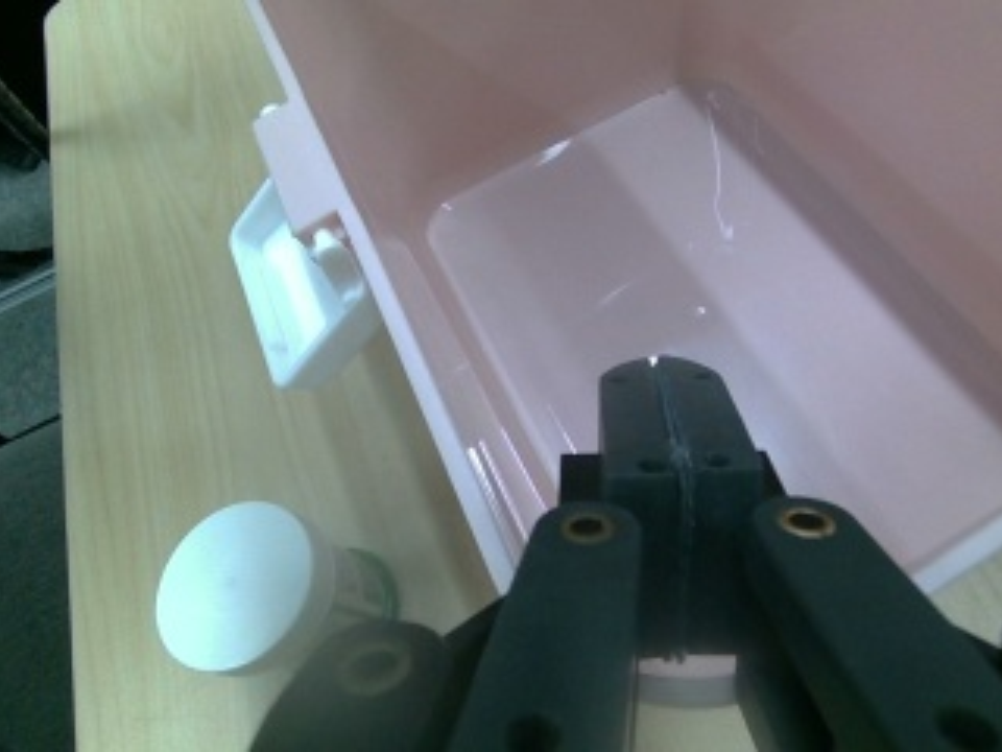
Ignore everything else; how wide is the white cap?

4.2cm

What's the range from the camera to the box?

24.4cm

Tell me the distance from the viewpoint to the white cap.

16.3cm

